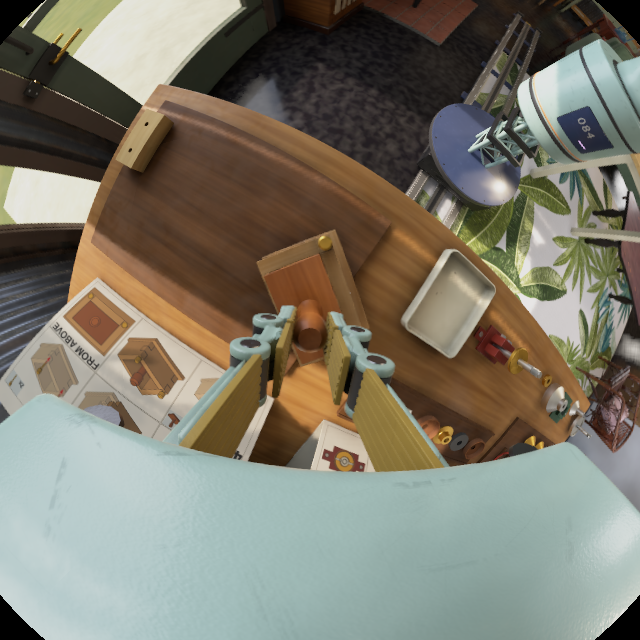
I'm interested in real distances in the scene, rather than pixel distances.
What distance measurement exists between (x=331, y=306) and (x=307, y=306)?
2.9cm

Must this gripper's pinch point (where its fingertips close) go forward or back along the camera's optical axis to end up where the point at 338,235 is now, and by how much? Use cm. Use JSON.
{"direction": "forward", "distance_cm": 15.3}

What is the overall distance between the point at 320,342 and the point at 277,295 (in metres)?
0.095

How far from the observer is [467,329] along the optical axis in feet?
1.285

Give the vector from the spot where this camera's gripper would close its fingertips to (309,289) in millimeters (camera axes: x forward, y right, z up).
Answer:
(65, -3, 45)

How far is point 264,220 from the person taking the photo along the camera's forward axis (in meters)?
0.343

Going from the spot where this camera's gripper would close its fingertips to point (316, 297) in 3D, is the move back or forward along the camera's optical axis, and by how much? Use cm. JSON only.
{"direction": "forward", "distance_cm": 6.7}

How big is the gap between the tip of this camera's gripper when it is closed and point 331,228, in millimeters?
209

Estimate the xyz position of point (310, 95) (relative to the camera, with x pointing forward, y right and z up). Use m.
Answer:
(0.898, -0.046, 1.093)

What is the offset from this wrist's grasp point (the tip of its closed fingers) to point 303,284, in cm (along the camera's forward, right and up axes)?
(6.3, -0.9, 5.0)

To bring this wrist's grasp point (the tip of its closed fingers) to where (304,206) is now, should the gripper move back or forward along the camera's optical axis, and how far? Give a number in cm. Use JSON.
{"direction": "forward", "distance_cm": 14.0}

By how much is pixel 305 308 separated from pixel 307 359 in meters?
0.067

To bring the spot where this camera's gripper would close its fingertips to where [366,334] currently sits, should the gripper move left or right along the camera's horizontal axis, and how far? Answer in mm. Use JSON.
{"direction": "right", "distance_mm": 39}

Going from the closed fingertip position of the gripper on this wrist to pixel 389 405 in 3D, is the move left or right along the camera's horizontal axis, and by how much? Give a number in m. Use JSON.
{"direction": "right", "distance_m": 0.035}

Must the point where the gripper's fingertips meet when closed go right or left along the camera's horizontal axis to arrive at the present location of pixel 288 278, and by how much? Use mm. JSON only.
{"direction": "left", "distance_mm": 25}

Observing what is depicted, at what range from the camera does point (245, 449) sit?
13.71 inches

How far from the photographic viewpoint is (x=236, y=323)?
0.383 m

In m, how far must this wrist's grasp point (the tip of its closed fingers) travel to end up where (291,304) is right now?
0.078

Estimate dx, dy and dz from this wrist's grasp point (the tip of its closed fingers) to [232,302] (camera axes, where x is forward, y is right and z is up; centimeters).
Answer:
(17.4, -12.6, 3.9)

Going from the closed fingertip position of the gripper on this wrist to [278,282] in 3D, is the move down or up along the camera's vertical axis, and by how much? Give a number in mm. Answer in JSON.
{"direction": "up", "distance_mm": 52}
